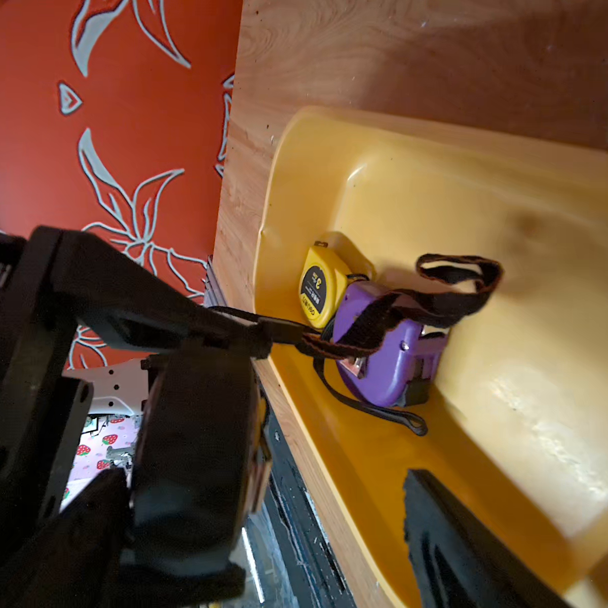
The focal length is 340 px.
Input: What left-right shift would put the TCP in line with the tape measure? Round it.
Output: Right: 4 centimeters.
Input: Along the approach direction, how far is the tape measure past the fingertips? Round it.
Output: 17 centimeters.
